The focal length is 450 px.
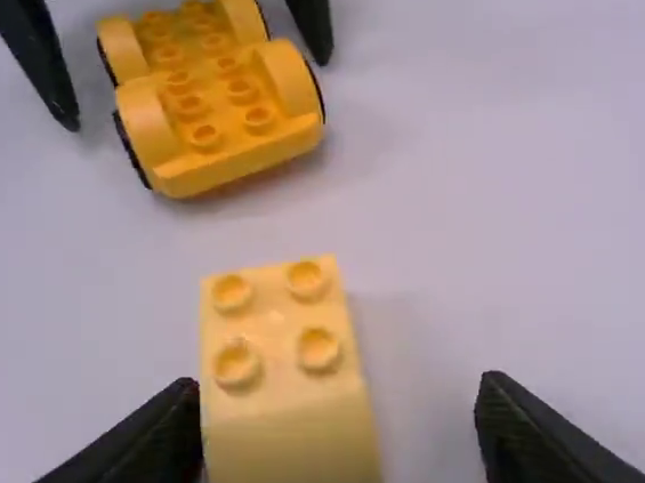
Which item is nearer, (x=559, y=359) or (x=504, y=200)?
(x=559, y=359)

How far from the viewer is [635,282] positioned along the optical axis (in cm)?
11.5

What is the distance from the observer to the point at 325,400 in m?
0.085

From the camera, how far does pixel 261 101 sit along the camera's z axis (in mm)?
141

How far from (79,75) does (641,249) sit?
0.746ft

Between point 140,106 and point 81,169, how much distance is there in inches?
2.03

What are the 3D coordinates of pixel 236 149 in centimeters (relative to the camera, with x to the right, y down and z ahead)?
(-2.5, -2.7, 13.0)

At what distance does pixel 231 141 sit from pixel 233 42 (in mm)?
52

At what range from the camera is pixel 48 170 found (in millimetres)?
165

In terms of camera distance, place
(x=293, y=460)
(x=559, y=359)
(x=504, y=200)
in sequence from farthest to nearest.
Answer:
(x=504, y=200) > (x=559, y=359) > (x=293, y=460)

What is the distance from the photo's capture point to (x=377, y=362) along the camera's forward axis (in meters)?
0.110

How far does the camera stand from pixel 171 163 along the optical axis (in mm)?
128

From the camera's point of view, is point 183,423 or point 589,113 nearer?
point 183,423

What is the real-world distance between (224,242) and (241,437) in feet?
0.219

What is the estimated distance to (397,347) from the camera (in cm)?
11.2

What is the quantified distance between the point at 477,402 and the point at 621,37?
0.175m

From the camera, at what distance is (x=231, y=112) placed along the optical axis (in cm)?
13.9

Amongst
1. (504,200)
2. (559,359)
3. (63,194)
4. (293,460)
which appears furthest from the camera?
(63,194)

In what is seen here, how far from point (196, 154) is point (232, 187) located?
0.023 meters

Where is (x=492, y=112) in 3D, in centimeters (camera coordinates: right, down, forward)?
(6.2, -4.7, 16.0)

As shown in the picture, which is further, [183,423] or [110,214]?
[110,214]

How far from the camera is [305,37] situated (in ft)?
0.604

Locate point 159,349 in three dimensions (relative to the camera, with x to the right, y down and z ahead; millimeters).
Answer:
(-42, 28, 118)
